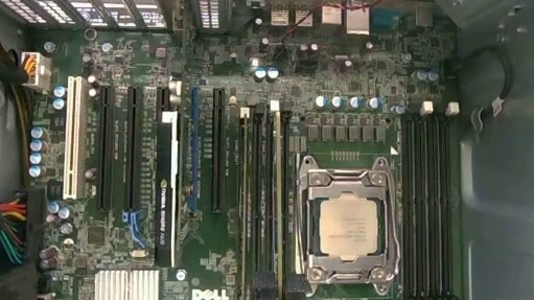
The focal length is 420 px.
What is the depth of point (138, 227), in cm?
29.1
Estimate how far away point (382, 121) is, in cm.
31.8
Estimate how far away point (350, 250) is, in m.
0.301
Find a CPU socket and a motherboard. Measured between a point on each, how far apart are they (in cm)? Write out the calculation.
CPU socket: at (345, 226), depth ~ 30.2 cm
Motherboard: at (206, 161), depth ~ 30.7 cm
Offset across the image ~ 11.2 cm
Depth offset = 30.7 - 30.2 = 0.5 cm
Total distance = sqrt(offset across the image**2 + depth offset**2) = sqrt(11.2**2 + 0.5**2) = 11.2 cm
